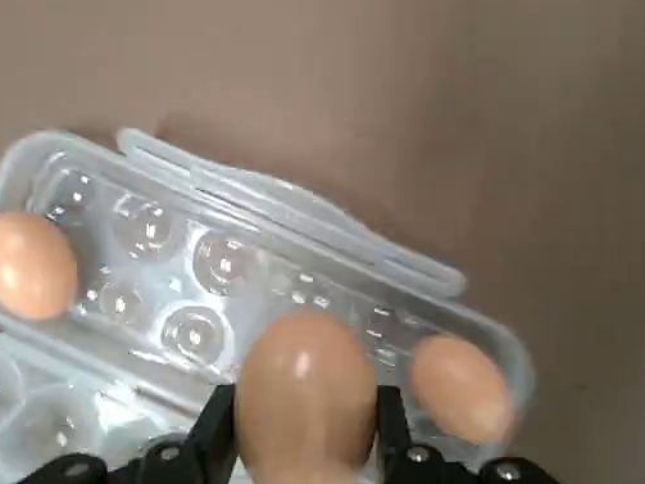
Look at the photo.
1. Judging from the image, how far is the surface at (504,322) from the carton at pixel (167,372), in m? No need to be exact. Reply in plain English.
Around 0.20 m.
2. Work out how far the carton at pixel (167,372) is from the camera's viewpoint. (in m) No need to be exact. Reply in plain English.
0.29 m or so.
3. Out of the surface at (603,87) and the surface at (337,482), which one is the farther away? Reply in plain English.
The surface at (603,87) is the more distant one.
